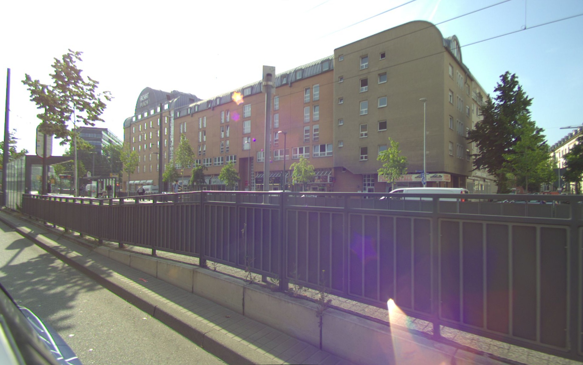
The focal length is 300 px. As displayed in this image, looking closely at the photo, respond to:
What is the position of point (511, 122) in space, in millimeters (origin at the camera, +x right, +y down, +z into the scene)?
(25514, -6539, 34370)

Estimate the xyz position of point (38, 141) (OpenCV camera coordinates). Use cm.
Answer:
(-991, -153, 1209)

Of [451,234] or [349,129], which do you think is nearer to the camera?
[451,234]

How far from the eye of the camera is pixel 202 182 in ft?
169

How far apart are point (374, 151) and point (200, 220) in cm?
2494

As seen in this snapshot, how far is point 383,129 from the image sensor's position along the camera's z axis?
3776 cm

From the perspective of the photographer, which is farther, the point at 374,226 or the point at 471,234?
the point at 374,226

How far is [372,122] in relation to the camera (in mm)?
35651

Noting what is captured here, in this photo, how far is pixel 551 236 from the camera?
27.1 ft

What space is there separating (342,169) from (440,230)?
99.5ft

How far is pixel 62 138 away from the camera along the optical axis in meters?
10.0

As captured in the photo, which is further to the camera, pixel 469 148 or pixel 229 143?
pixel 229 143

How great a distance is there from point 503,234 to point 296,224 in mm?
7661

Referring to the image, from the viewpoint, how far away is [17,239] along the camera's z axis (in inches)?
346

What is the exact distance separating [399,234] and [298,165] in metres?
25.4

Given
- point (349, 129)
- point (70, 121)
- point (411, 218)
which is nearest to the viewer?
point (70, 121)

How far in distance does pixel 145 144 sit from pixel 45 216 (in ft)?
250

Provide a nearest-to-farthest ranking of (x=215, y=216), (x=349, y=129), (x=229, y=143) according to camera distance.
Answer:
(x=215, y=216)
(x=349, y=129)
(x=229, y=143)

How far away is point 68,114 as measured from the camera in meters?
10.3

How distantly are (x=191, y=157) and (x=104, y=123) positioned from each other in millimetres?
14926

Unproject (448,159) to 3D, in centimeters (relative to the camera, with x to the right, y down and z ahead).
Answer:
(1670, -219, 3139)

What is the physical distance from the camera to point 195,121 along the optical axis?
208 ft

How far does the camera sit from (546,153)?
22147 mm
